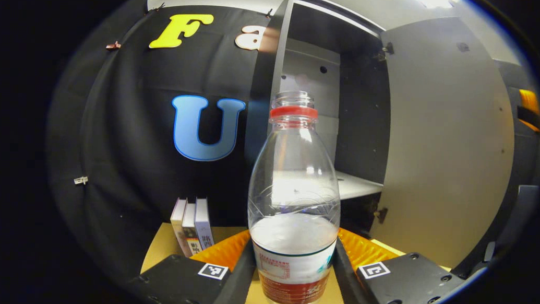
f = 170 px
### Looking at this photo, is the spot at (184, 42) farther from the camera than the spot at (394, 260)? (Y/N)
Y.

### What distance is the spot at (427, 90) from the camera at? I need it in cm. Reply in plain English.
The depth of the spot at (427, 90) is 24.1 centimeters.

### From the camera, how far is the spot at (202, 213)? I need it in cm. Reply in plain English.
From the viewpoint of this photo, the spot at (202, 213) is 35.8 centimeters away.

### Which lies at a shorter distance from the camera: the spot at (202, 212) or the spot at (218, 260)? Reply in plain English.
Of the spot at (202, 212) and the spot at (218, 260), the camera is closer to the spot at (218, 260).

